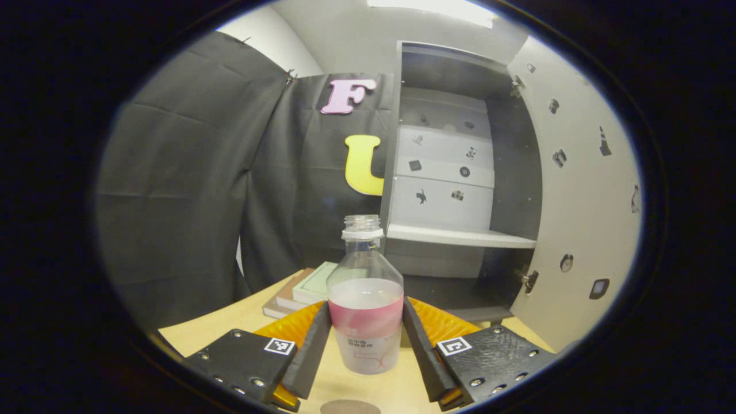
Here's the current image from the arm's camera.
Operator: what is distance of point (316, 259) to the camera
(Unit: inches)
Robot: About 33.9 inches.
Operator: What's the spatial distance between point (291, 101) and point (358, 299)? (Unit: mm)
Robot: Best guess: 1241 millimeters.
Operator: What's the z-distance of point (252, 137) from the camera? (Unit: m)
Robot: Roughly 0.823 meters from the viewpoint.
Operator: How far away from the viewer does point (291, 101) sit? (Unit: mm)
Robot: Around 899 millimeters.
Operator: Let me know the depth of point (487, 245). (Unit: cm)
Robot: Close to 30.4 centimeters.
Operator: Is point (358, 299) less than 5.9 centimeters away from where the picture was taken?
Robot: No.
